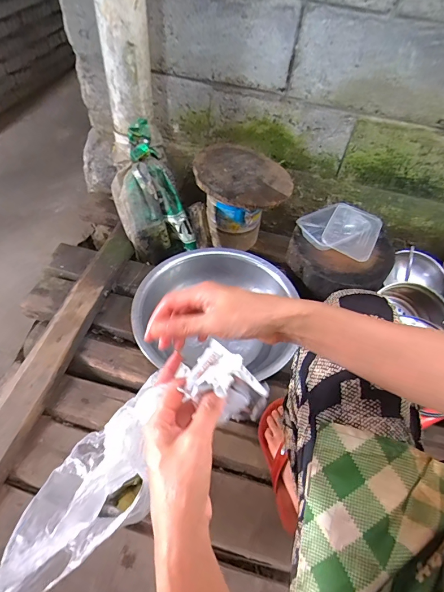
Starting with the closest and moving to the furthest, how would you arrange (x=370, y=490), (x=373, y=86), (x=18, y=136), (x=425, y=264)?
(x=370, y=490) < (x=373, y=86) < (x=425, y=264) < (x=18, y=136)

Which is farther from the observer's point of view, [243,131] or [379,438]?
[243,131]

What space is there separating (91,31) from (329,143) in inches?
27.10

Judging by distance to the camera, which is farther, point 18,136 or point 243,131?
point 18,136

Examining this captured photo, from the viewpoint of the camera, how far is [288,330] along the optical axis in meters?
0.308

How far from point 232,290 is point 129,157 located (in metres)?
0.751

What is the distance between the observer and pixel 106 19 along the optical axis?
73.6 cm

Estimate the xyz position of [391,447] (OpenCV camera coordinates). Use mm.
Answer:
(172, 154, 347)

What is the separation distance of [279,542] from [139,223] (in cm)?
80.7

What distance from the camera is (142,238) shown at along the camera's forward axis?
0.990 m

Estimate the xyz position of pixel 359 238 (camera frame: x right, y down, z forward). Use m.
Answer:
(0.333, -0.139, 0.827)

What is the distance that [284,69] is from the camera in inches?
33.49

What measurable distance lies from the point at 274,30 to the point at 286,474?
3.155 feet

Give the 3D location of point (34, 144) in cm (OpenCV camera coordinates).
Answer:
(-94.6, -76.6, 172.8)

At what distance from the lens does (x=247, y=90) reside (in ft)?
2.957

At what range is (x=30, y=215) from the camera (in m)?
1.336

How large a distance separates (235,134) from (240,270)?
0.416m

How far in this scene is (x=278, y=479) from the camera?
0.646 meters

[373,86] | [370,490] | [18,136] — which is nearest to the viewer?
[370,490]

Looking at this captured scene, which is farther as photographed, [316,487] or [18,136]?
[18,136]

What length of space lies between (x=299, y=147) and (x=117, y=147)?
1.689ft

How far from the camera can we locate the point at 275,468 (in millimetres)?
654

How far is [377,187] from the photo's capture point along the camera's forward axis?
0.994 m
